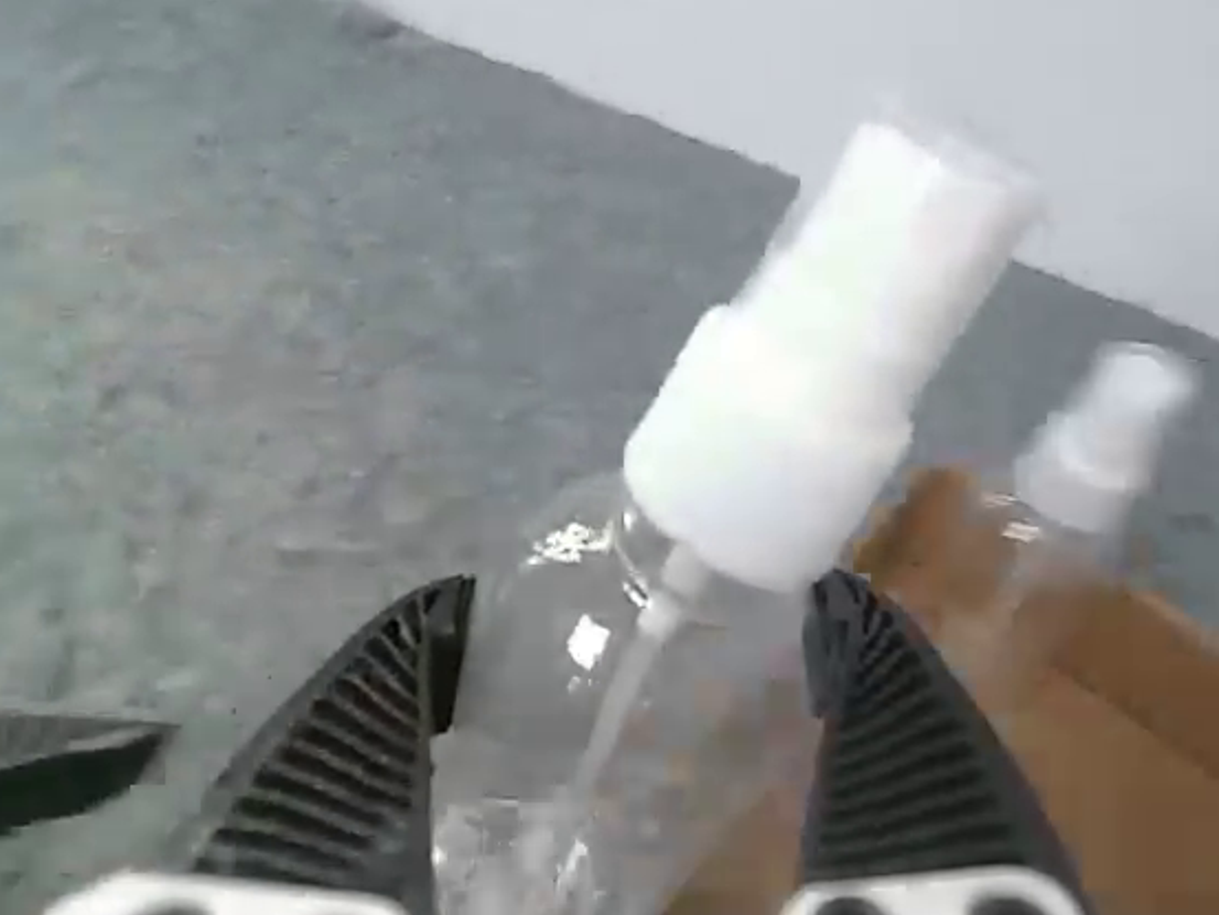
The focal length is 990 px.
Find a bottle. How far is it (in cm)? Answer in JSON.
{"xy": [1087, 464], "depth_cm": 24.5}
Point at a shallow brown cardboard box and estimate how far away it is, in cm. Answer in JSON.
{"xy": [1200, 788], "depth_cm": 33.1}
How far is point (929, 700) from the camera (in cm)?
9.9
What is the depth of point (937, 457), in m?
0.410
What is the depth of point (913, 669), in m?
0.104
